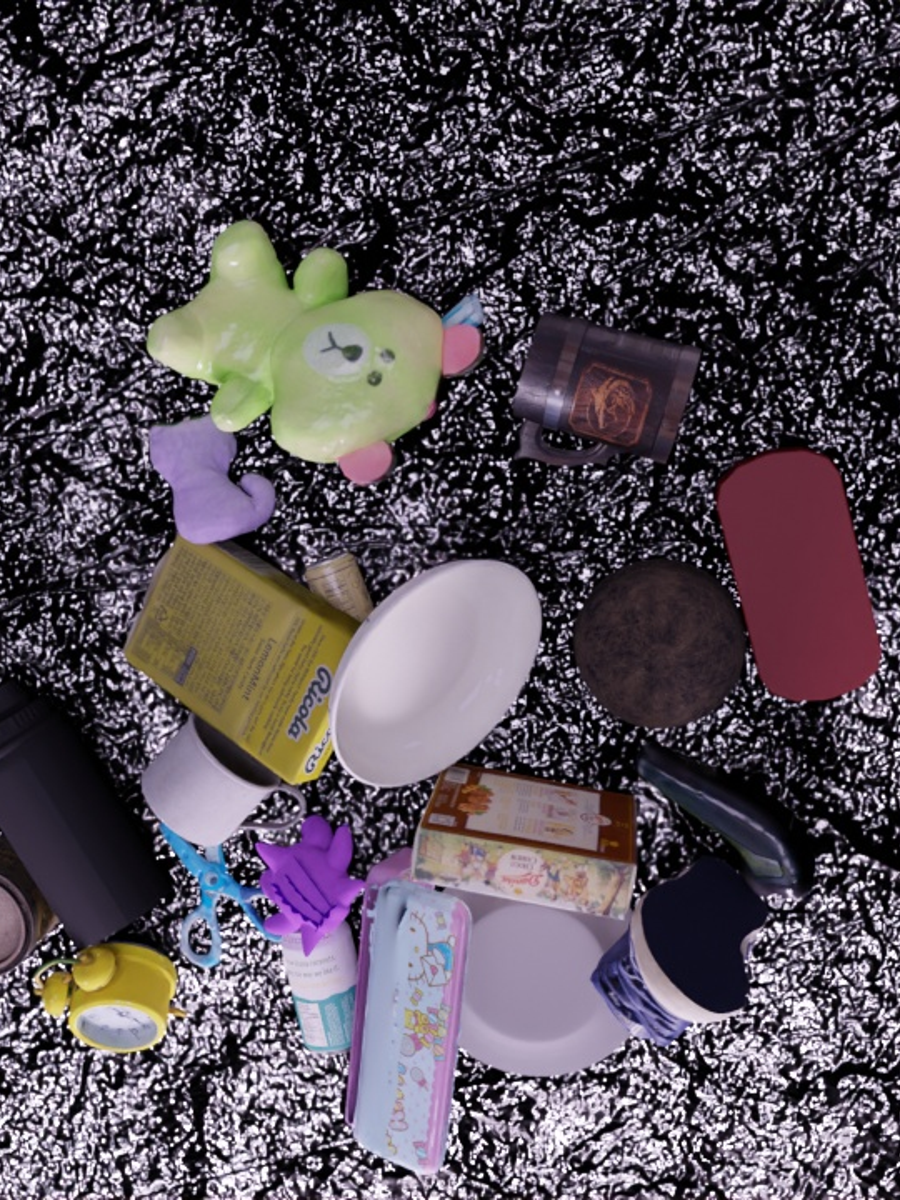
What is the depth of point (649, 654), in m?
1.04
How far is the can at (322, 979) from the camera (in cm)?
116.7
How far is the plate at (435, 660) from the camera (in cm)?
106.3
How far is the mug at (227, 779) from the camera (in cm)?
113.7
